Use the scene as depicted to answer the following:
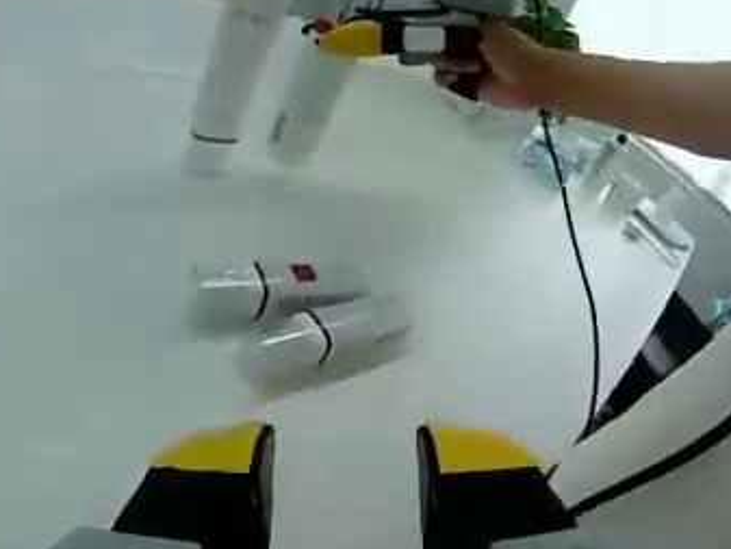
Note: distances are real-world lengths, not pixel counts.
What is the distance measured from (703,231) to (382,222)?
213.6 cm

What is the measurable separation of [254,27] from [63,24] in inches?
17.46

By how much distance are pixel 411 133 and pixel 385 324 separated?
21.95 inches

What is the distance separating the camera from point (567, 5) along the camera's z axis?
2.020 meters

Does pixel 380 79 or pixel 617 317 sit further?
pixel 380 79

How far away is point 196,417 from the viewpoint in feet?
0.682

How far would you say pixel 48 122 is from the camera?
0.316 m

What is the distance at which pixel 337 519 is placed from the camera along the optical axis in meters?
0.200

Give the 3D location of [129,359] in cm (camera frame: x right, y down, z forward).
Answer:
(-12.0, 4.7, 21.1)

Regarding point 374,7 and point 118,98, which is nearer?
point 374,7

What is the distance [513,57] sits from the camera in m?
0.333

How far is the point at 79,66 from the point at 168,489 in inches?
20.76

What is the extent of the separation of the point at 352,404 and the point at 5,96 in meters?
0.409

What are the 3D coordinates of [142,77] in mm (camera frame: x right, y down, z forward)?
(-268, -231, 466)

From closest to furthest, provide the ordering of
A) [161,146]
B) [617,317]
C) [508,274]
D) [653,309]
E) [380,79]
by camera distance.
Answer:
[161,146] < [508,274] < [617,317] < [653,309] < [380,79]

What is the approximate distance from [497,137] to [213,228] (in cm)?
97.3

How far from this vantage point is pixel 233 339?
25.7 cm

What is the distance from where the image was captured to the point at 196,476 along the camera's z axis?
0.088 metres

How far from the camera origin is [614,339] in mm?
500

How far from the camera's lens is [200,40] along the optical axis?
69.4 centimetres

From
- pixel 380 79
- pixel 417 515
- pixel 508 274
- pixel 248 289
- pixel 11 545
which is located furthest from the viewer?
pixel 380 79

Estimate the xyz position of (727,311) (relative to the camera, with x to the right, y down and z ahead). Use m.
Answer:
(1.124, 0.157, 1.097)

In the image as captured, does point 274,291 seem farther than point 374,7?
No
